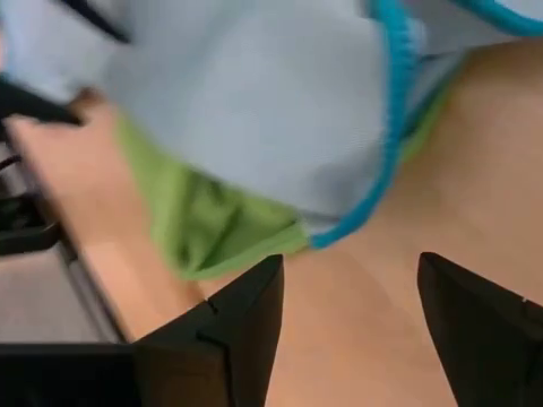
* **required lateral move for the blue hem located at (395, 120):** Right.
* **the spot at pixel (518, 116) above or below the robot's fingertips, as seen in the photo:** Above.
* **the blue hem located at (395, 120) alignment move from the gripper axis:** Right 0.6 in and up 1.6 in.
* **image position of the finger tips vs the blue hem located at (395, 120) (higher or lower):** Lower.
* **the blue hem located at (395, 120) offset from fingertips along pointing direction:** 0.9 in.
